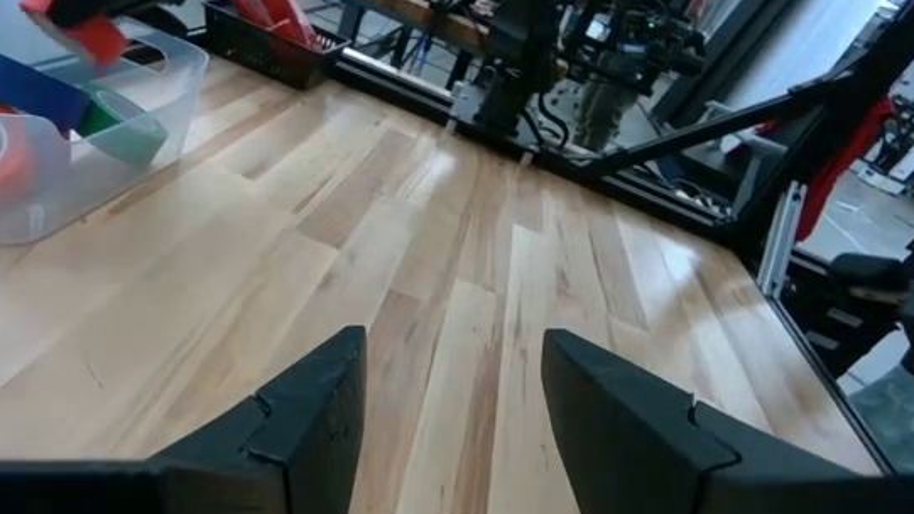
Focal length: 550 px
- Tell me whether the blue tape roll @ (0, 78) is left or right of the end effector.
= left
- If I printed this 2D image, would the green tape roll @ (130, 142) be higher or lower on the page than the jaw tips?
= higher
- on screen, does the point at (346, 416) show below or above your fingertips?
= below
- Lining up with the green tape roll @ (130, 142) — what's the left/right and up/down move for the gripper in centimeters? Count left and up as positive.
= [19.0, 1.1]
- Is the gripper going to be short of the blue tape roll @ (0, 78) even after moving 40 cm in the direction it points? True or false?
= false
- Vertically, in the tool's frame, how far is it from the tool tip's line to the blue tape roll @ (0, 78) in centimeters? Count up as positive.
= 5.1
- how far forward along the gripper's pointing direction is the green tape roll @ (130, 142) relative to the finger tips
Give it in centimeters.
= 26.1
